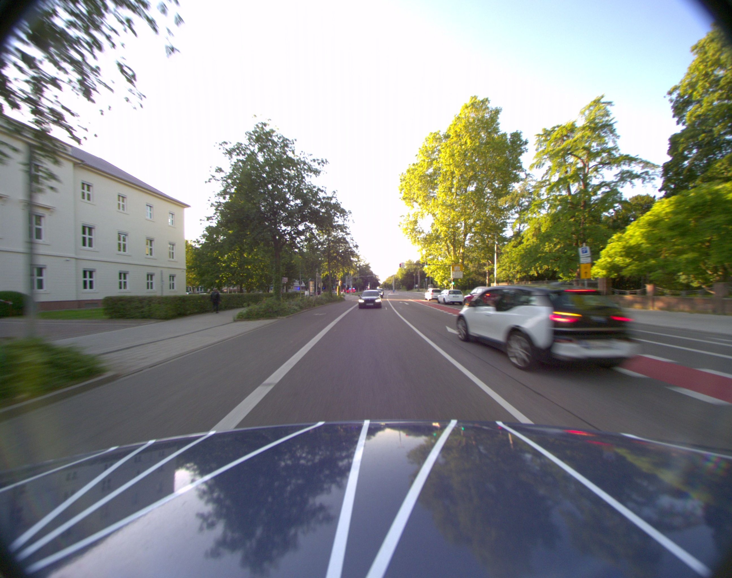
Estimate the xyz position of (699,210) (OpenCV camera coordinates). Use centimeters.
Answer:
(1509, -368, 1169)

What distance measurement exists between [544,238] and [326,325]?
71.4ft

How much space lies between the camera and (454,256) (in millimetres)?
42393

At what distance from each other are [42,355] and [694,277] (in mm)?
26097

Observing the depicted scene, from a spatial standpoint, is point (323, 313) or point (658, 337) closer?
point (658, 337)

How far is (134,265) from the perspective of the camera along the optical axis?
27912mm

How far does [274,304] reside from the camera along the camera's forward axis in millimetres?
15384

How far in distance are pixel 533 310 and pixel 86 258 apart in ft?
113

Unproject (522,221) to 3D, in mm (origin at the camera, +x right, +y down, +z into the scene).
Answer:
(20552, -9342, 33970)

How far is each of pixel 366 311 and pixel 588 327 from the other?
15689mm

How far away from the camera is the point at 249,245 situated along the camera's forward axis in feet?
49.0

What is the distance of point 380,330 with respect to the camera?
33.3 feet

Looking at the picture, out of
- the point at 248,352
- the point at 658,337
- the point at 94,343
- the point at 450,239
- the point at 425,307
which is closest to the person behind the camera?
the point at 658,337

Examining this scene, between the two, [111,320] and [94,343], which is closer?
[94,343]

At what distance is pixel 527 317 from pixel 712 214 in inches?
583

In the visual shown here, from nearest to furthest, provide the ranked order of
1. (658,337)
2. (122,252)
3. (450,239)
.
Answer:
(658,337) < (122,252) < (450,239)

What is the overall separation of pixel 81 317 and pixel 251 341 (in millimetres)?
15142

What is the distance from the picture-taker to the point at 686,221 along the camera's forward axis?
1228 centimetres

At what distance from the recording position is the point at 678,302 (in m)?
13.4

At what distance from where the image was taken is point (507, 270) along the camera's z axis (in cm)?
3360

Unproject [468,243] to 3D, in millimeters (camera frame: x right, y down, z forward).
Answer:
(17004, -8139, 43365)

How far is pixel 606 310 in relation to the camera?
3.64 metres

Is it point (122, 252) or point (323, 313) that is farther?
point (122, 252)
